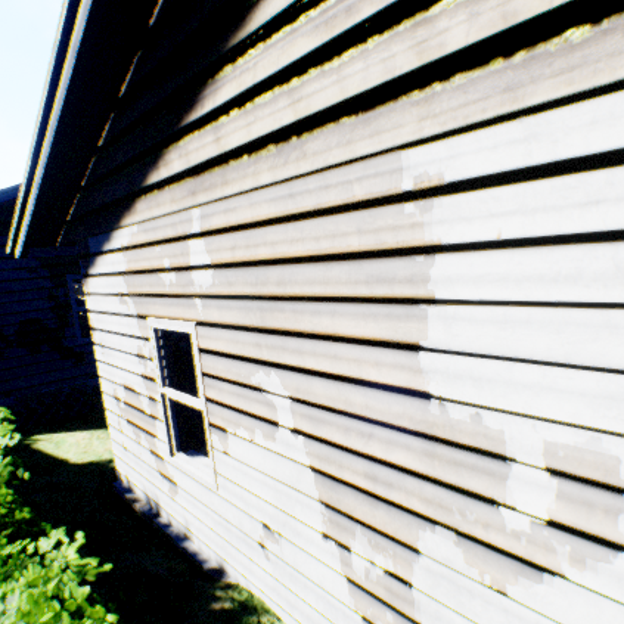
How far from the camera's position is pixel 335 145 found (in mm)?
2562

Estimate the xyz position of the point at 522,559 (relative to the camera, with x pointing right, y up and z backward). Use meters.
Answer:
(0.94, -1.11, -2.06)

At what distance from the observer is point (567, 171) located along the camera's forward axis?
1748 mm

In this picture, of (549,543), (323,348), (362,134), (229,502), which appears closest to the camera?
(549,543)

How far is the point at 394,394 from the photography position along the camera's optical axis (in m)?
2.49

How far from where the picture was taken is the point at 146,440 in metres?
5.50

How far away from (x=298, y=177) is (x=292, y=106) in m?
0.38

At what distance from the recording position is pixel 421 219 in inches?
87.7

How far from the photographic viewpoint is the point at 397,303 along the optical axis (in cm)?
239

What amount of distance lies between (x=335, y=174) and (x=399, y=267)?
641 millimetres

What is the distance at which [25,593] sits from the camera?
2.02m

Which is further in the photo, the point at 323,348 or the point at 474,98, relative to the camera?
the point at 323,348

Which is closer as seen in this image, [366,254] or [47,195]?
[366,254]

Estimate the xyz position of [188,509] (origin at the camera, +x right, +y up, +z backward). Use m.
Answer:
(-1.34, -2.13, -4.88)

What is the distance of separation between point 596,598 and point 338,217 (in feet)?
6.83

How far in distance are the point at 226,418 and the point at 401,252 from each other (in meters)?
2.30

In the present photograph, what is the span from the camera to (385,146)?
232 centimetres

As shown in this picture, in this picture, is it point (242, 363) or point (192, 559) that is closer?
point (242, 363)

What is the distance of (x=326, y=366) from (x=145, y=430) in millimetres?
3508

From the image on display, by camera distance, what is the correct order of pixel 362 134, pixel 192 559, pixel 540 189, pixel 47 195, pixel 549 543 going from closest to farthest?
pixel 540 189 < pixel 549 543 < pixel 362 134 < pixel 192 559 < pixel 47 195

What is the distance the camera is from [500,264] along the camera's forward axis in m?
1.97

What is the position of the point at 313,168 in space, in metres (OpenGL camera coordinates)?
(0.00, 0.79, -2.71)

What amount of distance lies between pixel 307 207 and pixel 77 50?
241 centimetres
